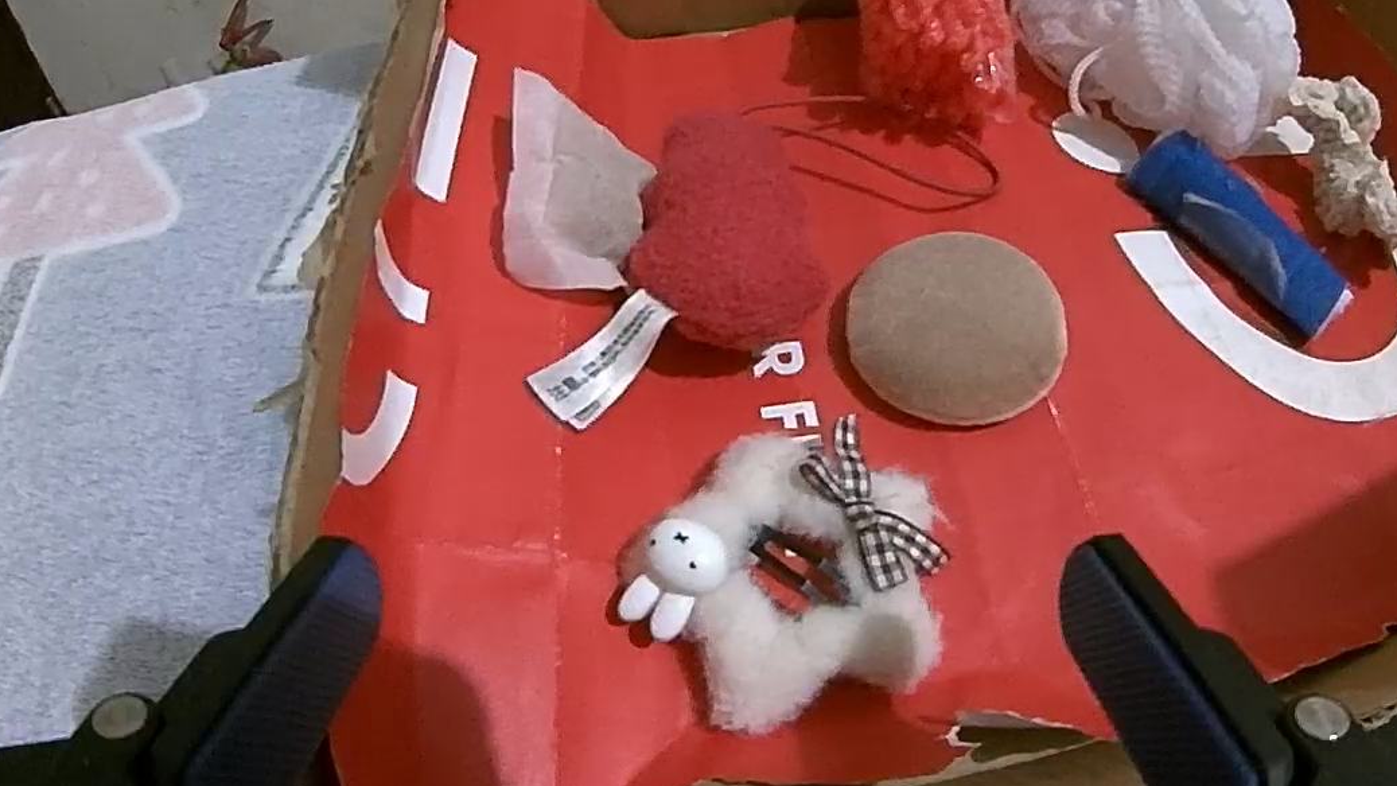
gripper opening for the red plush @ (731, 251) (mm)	44
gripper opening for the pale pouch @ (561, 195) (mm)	33
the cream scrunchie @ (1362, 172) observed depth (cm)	20
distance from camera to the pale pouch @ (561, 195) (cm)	19
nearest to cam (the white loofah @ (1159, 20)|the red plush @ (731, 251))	red plush
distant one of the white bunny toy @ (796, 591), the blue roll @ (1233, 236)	blue roll
